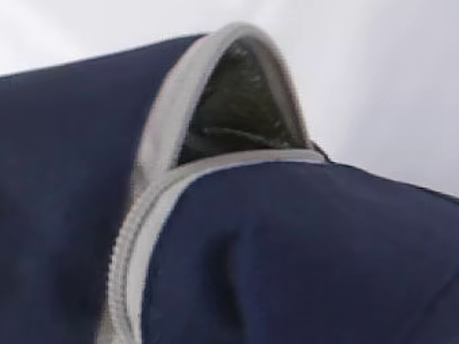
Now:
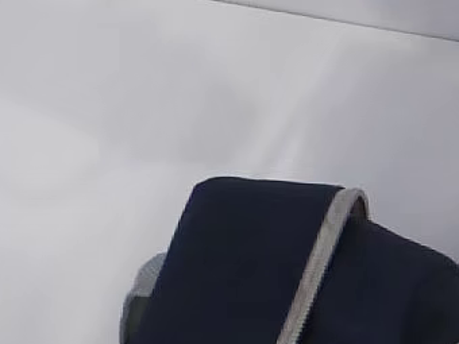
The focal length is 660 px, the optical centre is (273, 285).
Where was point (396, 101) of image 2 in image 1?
out of view
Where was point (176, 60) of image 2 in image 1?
out of view
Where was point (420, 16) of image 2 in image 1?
out of view
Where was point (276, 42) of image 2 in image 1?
out of view
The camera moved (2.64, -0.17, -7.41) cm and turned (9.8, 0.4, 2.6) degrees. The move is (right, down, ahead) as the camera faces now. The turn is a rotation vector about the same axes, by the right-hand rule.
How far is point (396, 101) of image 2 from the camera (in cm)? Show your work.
Same point in image 1: out of view, so can't triangulate
Depth by eye ≈ 49.0 cm
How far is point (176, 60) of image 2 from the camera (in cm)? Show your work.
Same point in image 1: out of view, so can't triangulate
Depth by eye ≈ 55.5 cm
